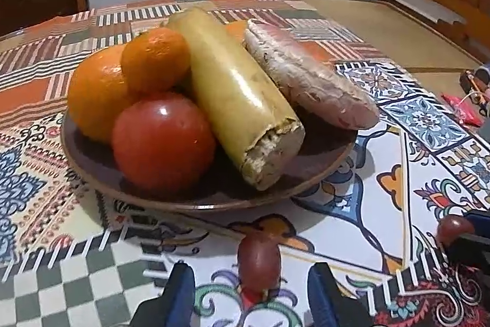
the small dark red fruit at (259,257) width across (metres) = 0.02
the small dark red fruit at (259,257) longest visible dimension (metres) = 0.03
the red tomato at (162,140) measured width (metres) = 0.04
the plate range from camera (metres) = 0.16
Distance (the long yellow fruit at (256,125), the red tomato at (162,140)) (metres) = 0.04
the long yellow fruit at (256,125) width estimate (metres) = 0.03
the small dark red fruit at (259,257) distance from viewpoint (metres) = 0.14
